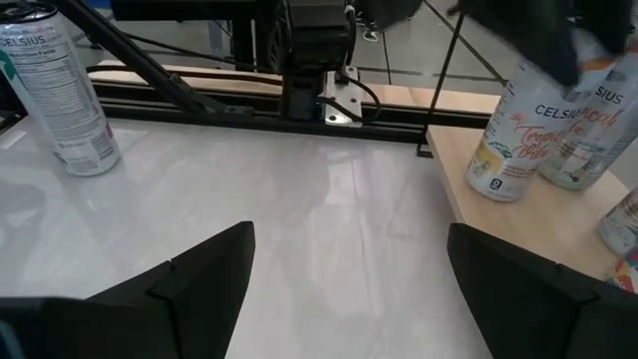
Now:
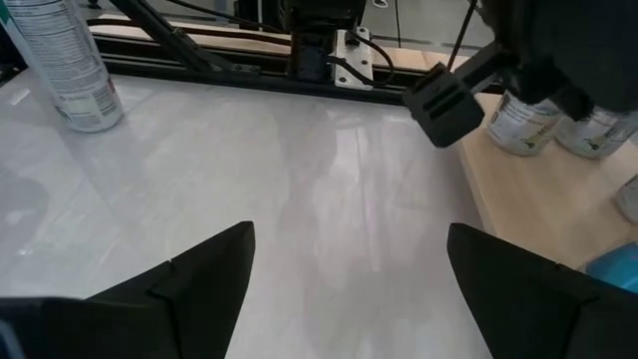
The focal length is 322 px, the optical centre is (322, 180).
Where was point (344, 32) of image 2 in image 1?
[333, 73]
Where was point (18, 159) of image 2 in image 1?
[15, 204]
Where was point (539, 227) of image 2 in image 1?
hidden
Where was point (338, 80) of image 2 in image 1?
[328, 118]
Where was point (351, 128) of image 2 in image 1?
[342, 163]
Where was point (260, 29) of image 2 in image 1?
[254, 70]
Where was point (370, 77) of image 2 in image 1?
[359, 114]
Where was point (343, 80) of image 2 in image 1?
[333, 118]
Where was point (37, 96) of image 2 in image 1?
[36, 140]
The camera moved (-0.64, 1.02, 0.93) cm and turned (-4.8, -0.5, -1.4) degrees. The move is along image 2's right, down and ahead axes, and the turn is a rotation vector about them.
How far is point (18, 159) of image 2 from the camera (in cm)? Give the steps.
Same point in image 1: (15, 204)
Lens distortion: small
Without the rotation = (15, 204) rotated by (4.8, 0.5, 1.4) degrees = (21, 170)
Parallax in y = 170 − 159 = 11 px
Pixels from centre = 170 − 180 = -10 px
Depth = (focal length × move down − pixels from centre × move ahead) ÷ parallax = (322 × 1.02 − (-10) × 0.93) ÷ 11 = (328.44 − (-9.3)) ÷ 11 = 337.74 ÷ 11 = 30.7 cm
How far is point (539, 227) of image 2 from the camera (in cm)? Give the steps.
Same point in image 1: hidden, so can't triangulate
Depth ≈ 25.4 cm
